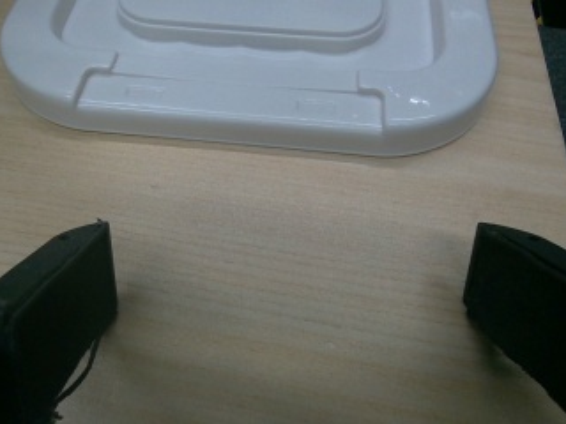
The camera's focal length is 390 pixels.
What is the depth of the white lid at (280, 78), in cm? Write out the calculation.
Actual size ≈ 15.0 cm
Endpoints: (15, 78), (494, 78)
Apparent size = 494 - 15 = 479 px
Distance = focal length * actual size / apparent size = 390 * 15.0 / 479 = 12.2 cm
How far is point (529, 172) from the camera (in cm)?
11.8
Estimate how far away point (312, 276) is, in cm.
10.3
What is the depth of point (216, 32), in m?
0.13
